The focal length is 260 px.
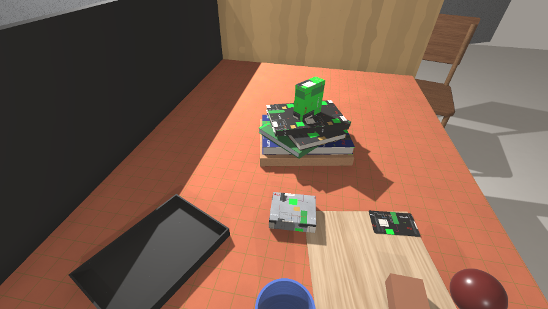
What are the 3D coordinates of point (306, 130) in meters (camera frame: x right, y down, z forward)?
(0.076, -0.055, 0.606)

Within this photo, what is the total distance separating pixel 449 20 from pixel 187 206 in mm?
1759

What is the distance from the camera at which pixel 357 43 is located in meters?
1.06

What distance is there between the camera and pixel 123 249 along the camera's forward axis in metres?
0.45

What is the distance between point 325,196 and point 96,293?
43.0 centimetres

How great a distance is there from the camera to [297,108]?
0.61 metres

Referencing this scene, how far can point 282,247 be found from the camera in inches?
18.35

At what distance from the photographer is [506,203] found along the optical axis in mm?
1523

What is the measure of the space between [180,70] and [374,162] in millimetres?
656

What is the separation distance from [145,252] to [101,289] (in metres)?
0.07

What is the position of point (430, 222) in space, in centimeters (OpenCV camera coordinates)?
(30.8, 13.3, 51.7)

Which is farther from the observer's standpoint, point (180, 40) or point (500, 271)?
point (180, 40)

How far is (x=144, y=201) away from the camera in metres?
0.54

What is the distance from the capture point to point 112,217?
0.51m

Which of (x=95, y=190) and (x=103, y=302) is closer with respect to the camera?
(x=103, y=302)

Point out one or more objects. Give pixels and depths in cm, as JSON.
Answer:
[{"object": "box", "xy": [308, 98], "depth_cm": 59.4}, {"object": "ball", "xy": [477, 290], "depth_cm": 35.4}, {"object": "card", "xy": [393, 223], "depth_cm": 50.9}]

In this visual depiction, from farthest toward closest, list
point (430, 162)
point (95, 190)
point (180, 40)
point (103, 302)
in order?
point (180, 40), point (430, 162), point (95, 190), point (103, 302)

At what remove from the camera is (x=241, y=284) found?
1.357 feet
